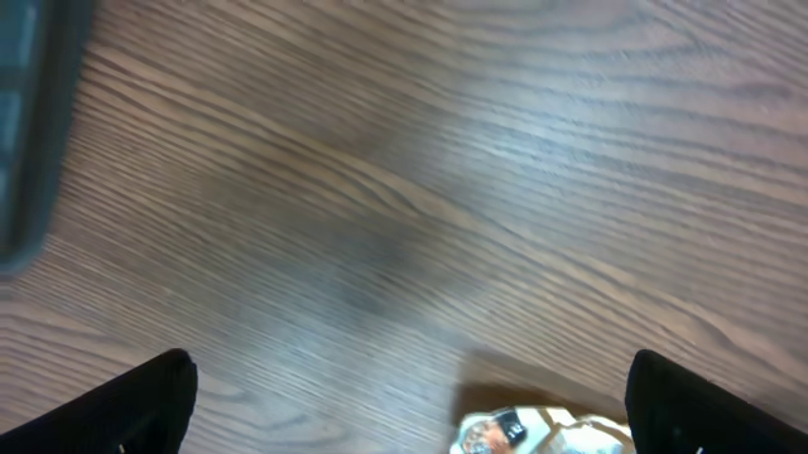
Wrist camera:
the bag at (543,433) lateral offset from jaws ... right 8.7 centimeters
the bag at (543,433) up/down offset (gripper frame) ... down 15.6 centimeters
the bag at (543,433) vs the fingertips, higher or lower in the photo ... lower
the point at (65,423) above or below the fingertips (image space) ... below
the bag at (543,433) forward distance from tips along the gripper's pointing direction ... 10.2 centimeters
